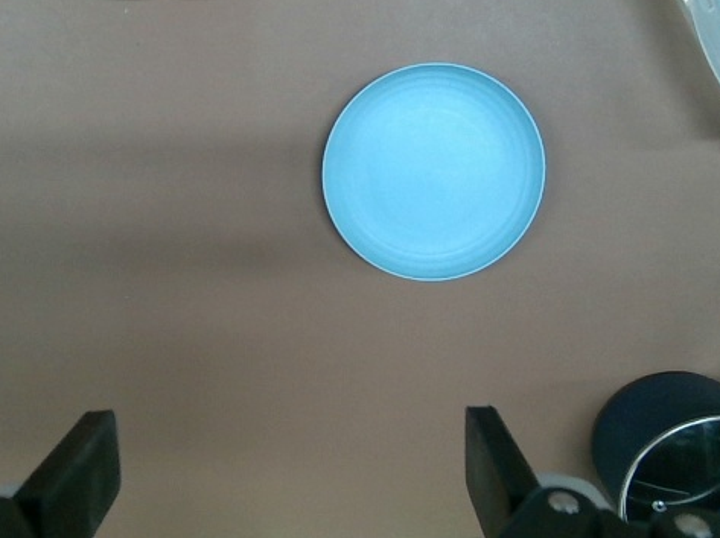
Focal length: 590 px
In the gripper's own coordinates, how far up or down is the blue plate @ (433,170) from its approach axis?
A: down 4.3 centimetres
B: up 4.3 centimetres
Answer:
B
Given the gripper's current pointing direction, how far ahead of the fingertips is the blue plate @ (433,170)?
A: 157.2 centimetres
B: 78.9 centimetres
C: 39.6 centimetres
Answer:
C
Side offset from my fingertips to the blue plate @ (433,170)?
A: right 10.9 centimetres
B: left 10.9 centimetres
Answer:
A
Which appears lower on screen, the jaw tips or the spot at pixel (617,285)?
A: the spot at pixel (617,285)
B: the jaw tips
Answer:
B
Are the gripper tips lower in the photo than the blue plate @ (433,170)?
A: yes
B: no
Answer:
A
